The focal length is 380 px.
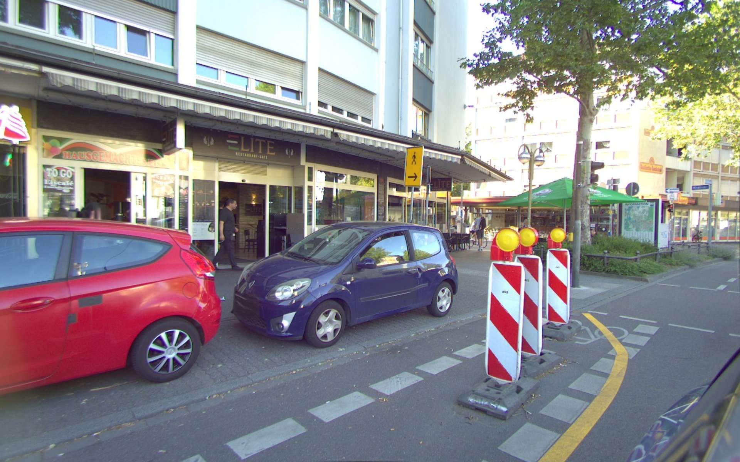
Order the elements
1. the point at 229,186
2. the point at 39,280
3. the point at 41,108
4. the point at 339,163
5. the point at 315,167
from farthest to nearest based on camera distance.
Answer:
the point at 229,186 > the point at 339,163 > the point at 315,167 > the point at 41,108 > the point at 39,280

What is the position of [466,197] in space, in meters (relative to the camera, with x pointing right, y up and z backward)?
(8.88, 2.44, -33.39)

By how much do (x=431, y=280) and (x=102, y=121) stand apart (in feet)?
24.1

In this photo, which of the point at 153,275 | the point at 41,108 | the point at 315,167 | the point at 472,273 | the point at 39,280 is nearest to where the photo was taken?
the point at 39,280

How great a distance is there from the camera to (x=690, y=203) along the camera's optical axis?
3056 cm

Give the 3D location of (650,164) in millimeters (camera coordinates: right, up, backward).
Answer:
(22209, 4680, -29774)

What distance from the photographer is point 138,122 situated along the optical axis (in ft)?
27.4

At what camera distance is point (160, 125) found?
8.61m

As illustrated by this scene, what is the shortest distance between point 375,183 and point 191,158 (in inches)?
248

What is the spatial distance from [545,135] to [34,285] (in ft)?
115

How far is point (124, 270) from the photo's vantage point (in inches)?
131

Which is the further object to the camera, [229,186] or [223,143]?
[229,186]

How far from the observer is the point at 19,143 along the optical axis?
705 cm

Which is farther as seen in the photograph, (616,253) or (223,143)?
(616,253)

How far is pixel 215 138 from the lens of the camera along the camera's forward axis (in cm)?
943

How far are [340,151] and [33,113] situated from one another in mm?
7442

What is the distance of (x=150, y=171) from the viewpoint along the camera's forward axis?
8.53 meters

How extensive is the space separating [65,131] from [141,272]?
6095 mm

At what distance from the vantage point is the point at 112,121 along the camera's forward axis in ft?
26.3

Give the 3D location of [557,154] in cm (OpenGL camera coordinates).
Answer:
(1599, 582, -3187)

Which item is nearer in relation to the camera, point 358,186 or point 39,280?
point 39,280

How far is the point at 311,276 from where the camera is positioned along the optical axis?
4580 millimetres

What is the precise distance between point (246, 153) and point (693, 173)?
39.7 meters
